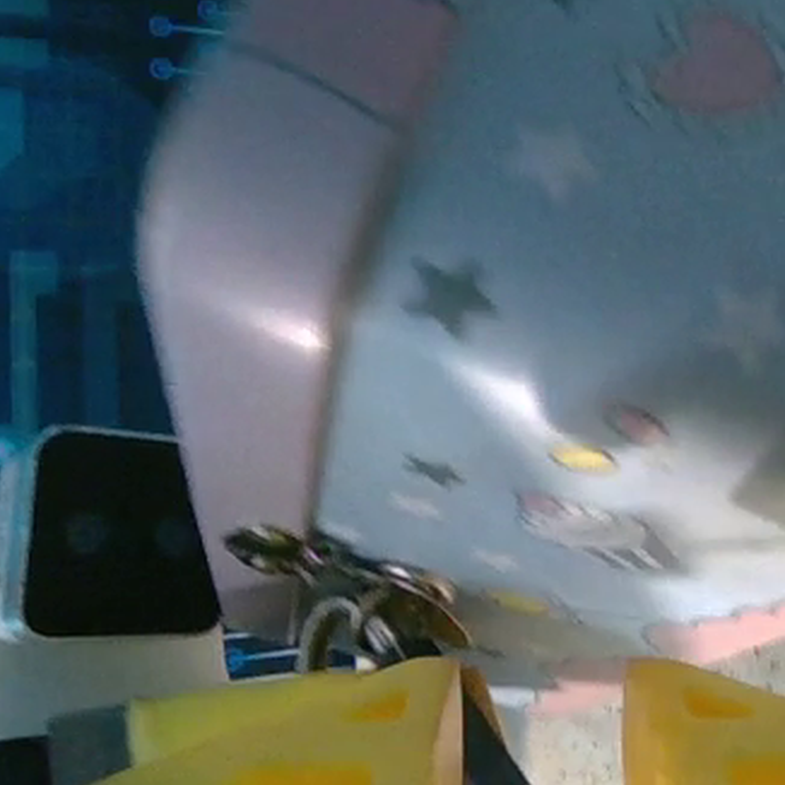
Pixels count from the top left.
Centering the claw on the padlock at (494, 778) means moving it 1 centimeter to the left and 3 centimeters down.
